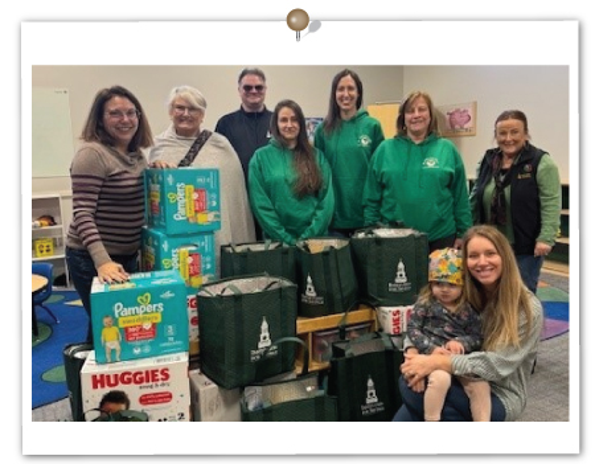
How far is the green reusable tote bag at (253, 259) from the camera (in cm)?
210.9
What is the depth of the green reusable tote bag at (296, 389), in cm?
168.8
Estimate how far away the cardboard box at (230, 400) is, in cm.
182.7
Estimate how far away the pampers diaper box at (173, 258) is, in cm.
202.1
